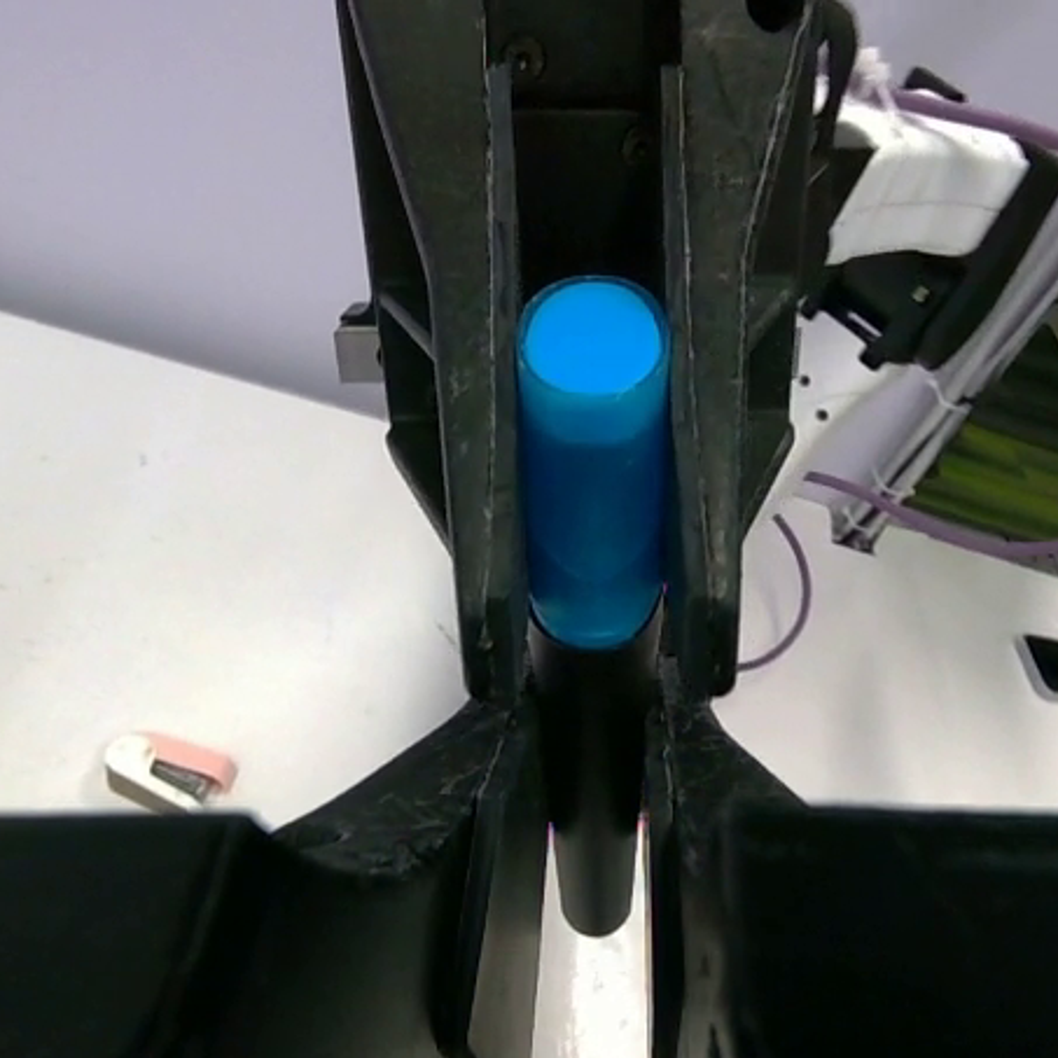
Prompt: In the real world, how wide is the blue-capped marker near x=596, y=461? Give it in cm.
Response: Approximately 1.5cm.

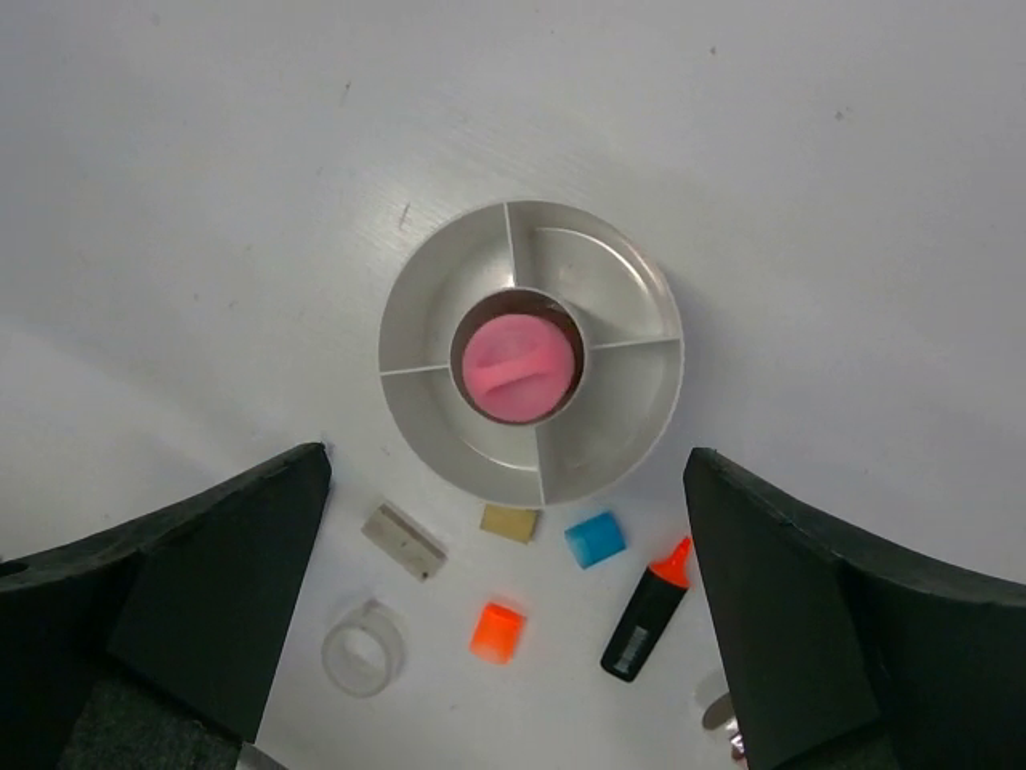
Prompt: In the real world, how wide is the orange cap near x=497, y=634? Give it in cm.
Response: Approximately 2.8cm.

